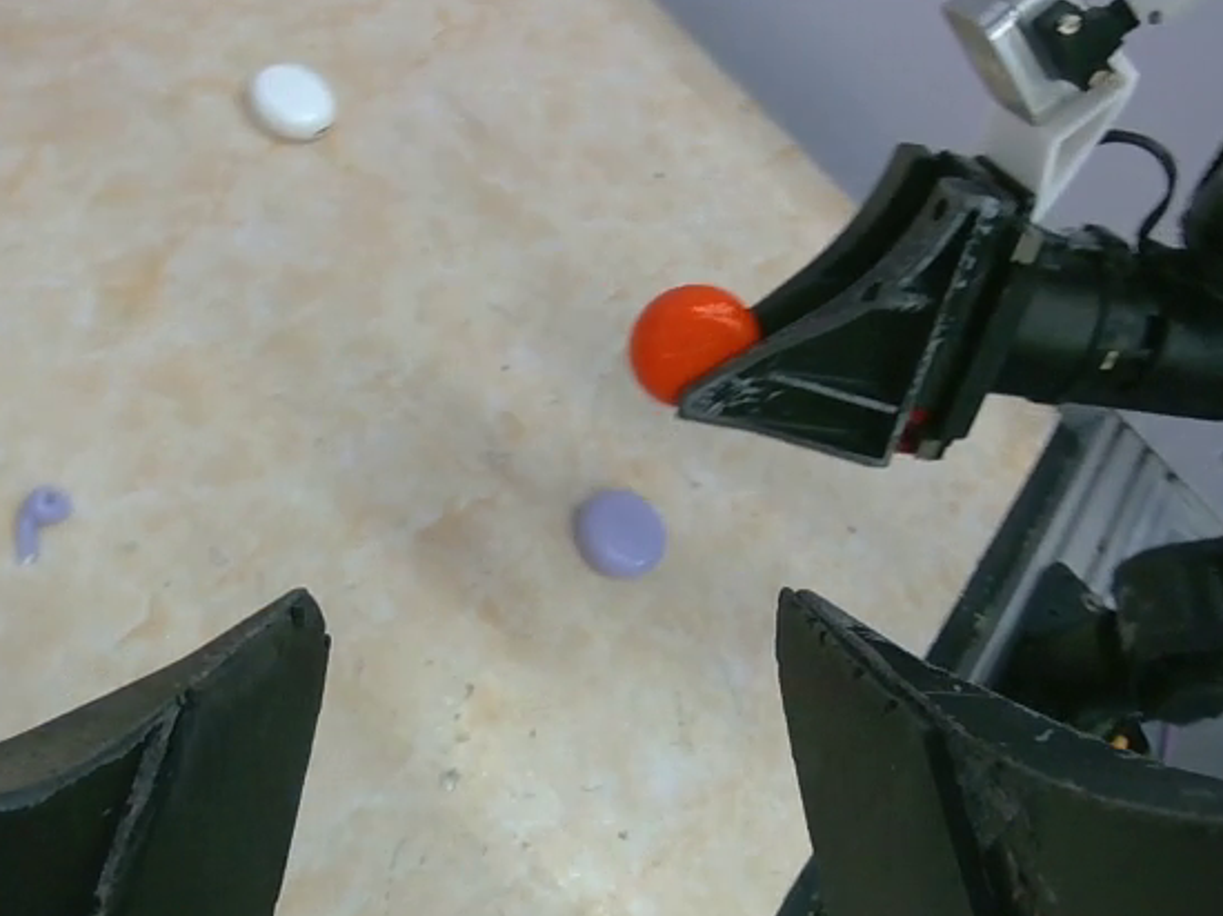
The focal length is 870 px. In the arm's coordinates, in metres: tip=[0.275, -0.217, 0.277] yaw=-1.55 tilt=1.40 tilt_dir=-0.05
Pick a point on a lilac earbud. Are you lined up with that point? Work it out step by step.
Lilac earbud: at (50, 505)
Spot straight below the gripper: (338, 837)
Offset right in the picture ≈ -0.139 m
Offset up in the picture ≈ 0.122 m
Picture right, in the arm's axes = (cos(yaw), sin(yaw)) = (cos(-1.55), sin(-1.55)) = (0.021, -1.000)
Picture up, in the arm's axes = (-sin(yaw), cos(yaw)) = (1.000, 0.021)
Move = offset right × picture right + offset up × picture up = -0.139 × (0.021, -1.000) + 0.122 × (1.000, 0.021) = (0.119, 0.142) m
New position = tip + move = (0.275, -0.217) + (0.119, 0.142) = (0.394, -0.075) m
Distance to move = √(0.119² + 0.142²) = 0.185 m
Lined up (within 0.02 m)? 0.185 ≥ 0.02, so no
